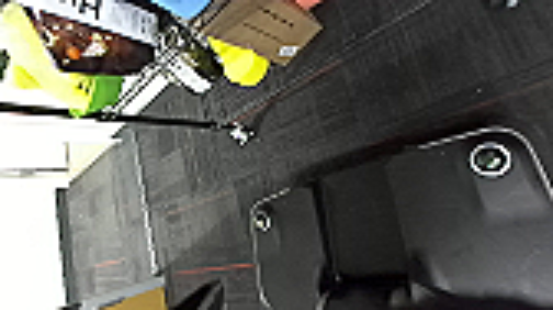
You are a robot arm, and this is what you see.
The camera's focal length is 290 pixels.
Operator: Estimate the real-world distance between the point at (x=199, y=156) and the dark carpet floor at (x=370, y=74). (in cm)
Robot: I'd say 92.9cm.
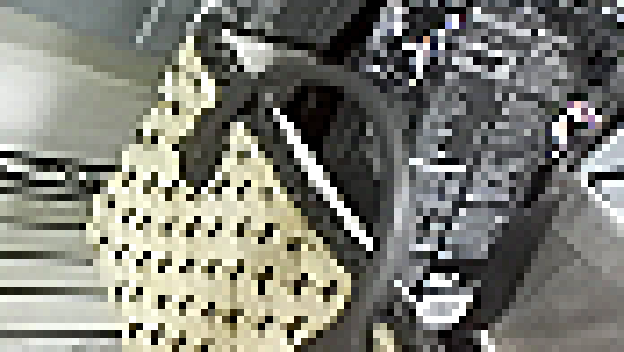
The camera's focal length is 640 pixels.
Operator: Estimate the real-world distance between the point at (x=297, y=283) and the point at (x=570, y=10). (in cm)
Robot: I'd say 28.0cm.
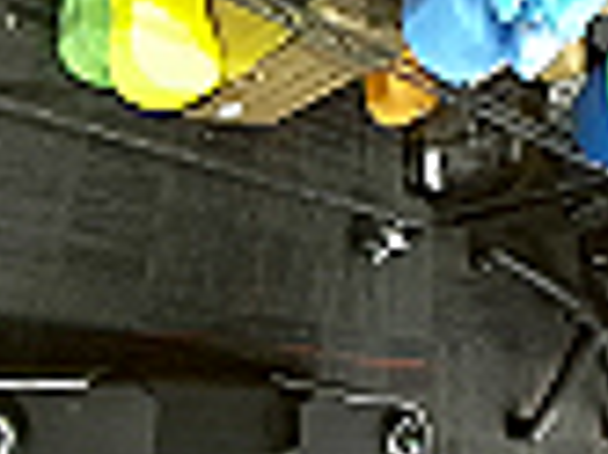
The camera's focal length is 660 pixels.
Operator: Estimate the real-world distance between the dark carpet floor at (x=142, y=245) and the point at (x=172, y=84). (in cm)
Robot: I'd say 37.6cm.
